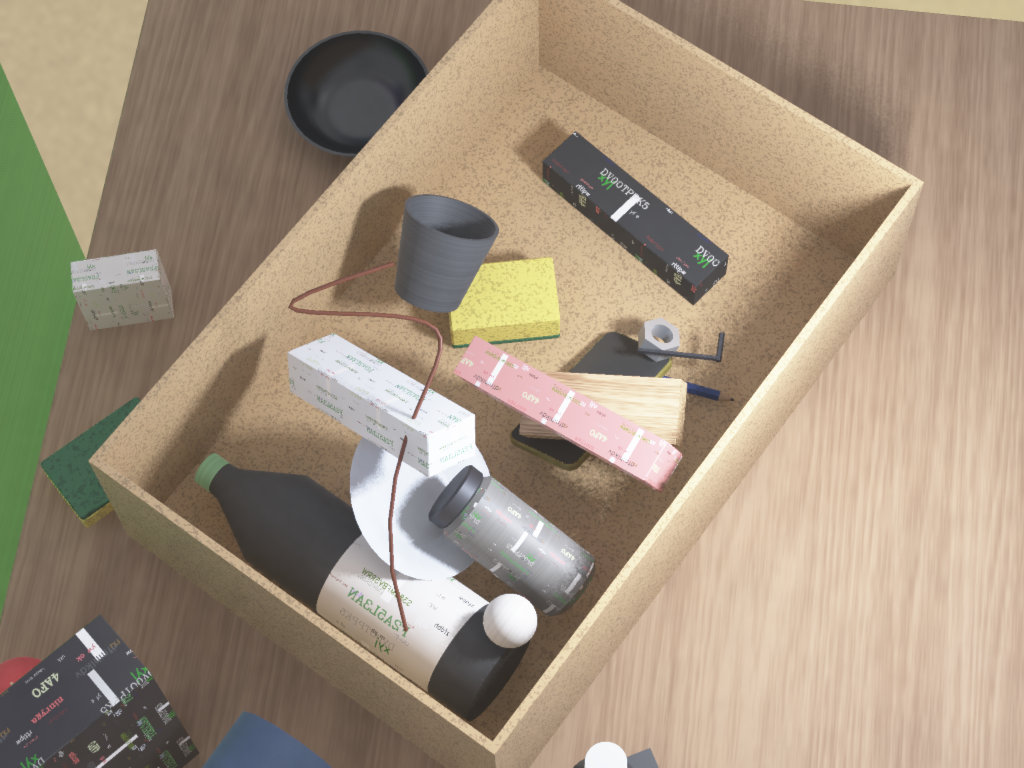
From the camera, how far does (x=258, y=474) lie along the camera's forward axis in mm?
1758

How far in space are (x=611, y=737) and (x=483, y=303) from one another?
0.397m

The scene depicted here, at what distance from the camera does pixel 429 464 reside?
5.327ft

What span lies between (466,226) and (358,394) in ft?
0.785

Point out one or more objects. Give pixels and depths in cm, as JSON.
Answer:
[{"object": "sponge", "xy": [508, 304], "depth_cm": 184.9}]

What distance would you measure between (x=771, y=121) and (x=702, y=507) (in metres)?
0.346

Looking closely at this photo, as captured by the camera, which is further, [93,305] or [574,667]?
[93,305]

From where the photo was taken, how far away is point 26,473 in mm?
2616

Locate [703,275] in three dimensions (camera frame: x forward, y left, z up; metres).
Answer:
(1.859, -0.170, 0.096)

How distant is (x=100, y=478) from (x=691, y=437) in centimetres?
51.2

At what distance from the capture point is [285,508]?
1.722 metres

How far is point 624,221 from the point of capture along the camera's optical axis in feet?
6.179

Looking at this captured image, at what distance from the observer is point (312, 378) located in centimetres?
171.2

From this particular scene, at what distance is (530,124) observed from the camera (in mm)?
1971

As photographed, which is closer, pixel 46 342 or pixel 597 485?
pixel 597 485

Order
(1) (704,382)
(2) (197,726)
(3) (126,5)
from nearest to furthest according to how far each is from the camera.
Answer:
(2) (197,726) → (1) (704,382) → (3) (126,5)

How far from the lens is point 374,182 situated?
181.5 centimetres

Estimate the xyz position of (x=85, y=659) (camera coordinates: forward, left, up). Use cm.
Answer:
(153.0, 31.1, -20.1)
